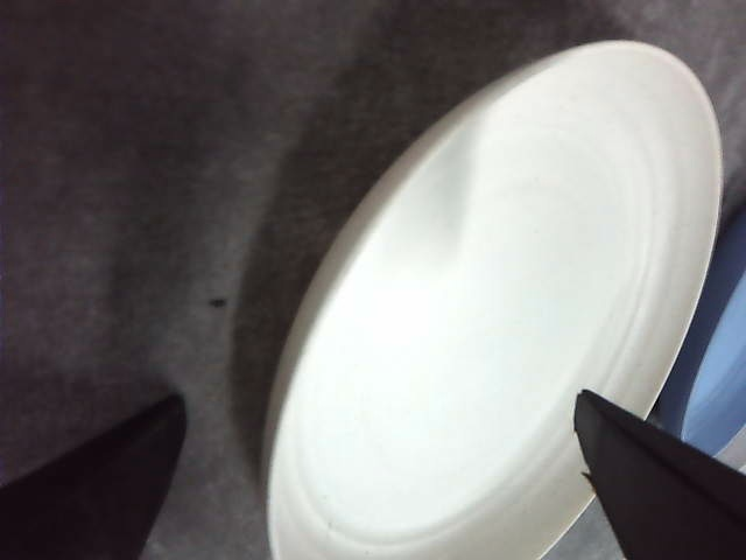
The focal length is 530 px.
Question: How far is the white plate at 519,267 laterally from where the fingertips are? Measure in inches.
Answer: 1.8 to the right

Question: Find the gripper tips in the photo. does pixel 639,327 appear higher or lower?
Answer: higher

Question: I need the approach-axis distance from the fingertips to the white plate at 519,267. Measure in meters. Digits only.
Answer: 0.062

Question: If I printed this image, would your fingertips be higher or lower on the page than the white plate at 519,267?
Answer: lower

